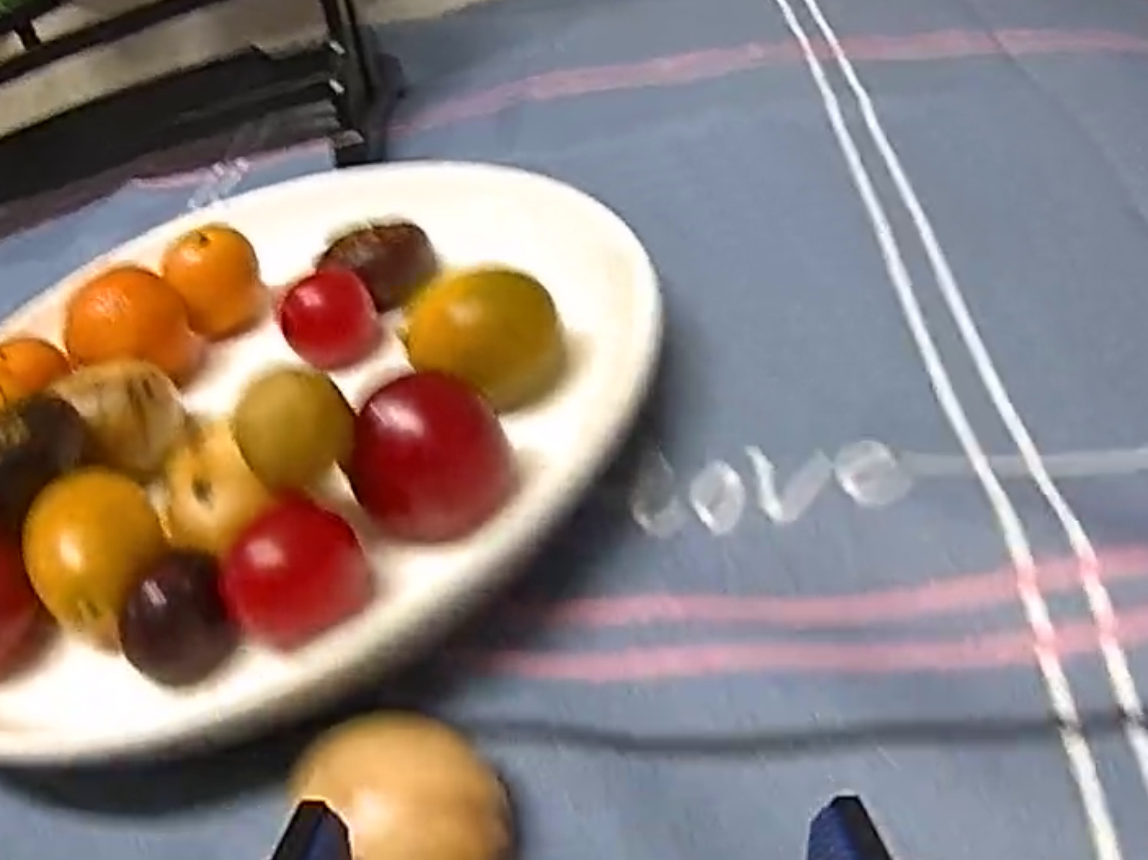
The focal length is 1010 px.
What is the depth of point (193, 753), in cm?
21.0
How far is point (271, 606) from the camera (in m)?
0.206
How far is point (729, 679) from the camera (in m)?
0.198
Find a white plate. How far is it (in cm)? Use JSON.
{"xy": [31, 707], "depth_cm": 22.2}
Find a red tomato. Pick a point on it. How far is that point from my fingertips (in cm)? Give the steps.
Where the fingertips would meet: at (594, 844), depth ≈ 12.9 cm
Red tomato: at (294, 573), depth ≈ 20.5 cm
Forward = object depth − fingertip depth = 20.5 − 12.9 = 7.6 cm
Right of the fingertips ≈ -6.2 cm
Down from the fingertips ≈ -3.5 cm
Straight-line distance = √(forward² + right² + down²) = √(7.6² + (-6.2)² + (-3.5)²) = 10.4 cm
